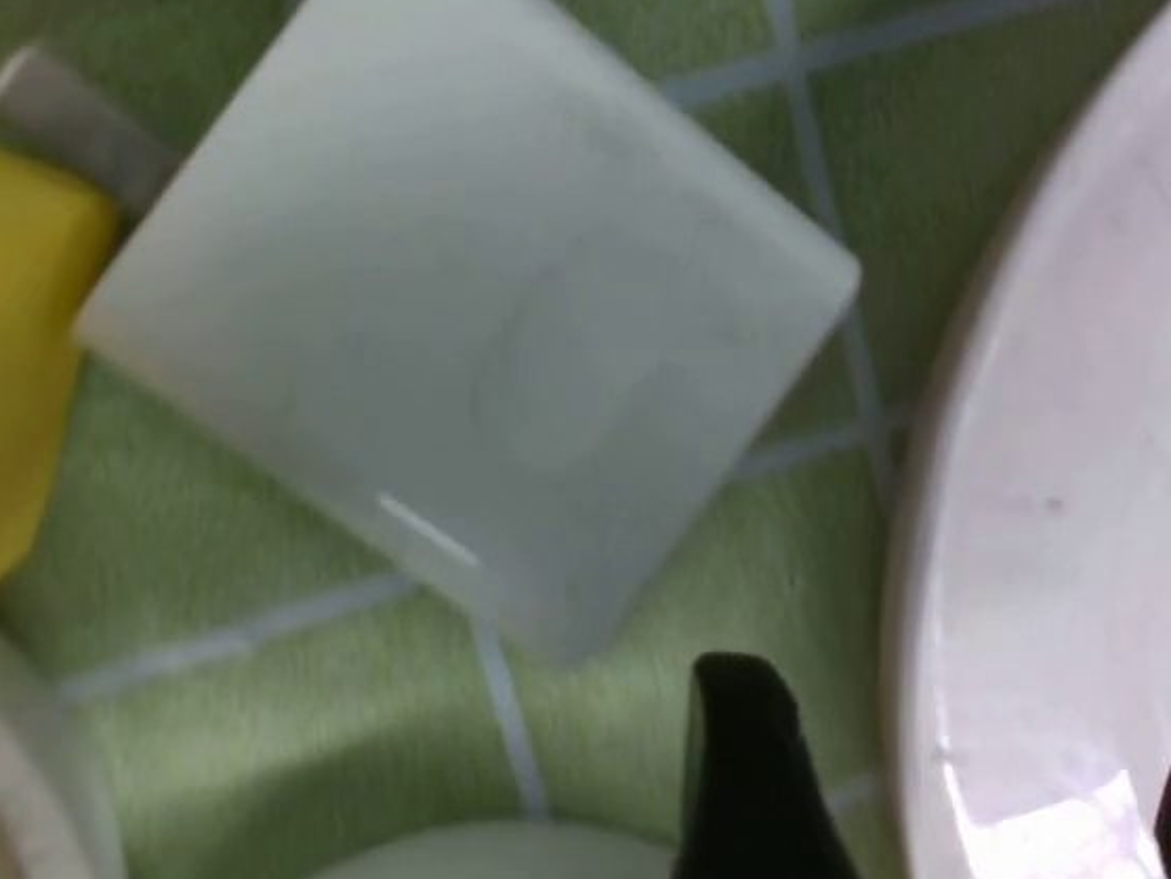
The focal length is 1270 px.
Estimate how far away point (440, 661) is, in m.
0.16
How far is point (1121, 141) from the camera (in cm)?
15.4
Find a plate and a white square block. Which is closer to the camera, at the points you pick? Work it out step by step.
Plate: pixel (1056, 545), depth ≈ 16.2 cm
White square block: pixel (480, 354), depth ≈ 13.3 cm
Compare the depths: 13.3 < 16.2
Answer: white square block
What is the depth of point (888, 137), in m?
0.16
